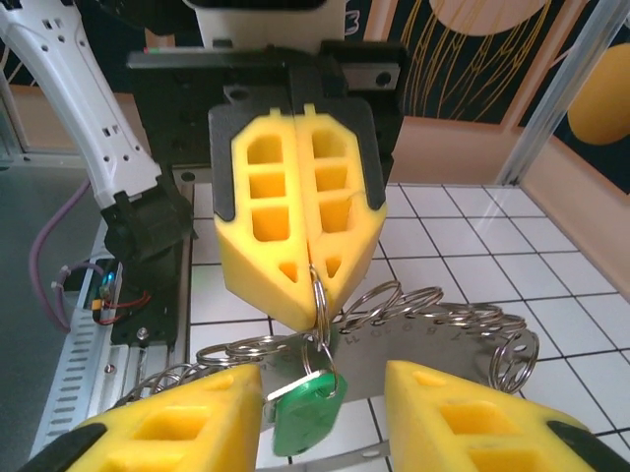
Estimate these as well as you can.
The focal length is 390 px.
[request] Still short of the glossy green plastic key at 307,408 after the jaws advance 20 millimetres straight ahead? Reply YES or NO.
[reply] NO
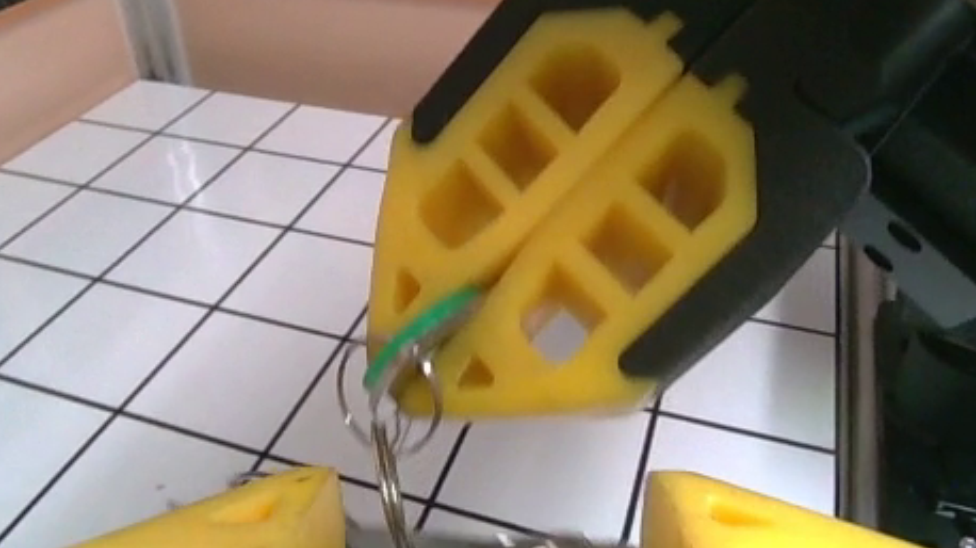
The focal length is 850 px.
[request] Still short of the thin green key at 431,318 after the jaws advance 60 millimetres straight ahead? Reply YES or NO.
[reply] NO
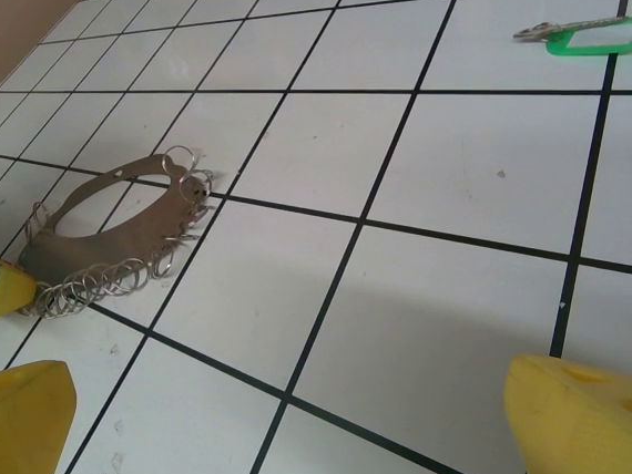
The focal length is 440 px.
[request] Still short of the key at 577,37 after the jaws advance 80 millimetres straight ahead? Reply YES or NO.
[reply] YES
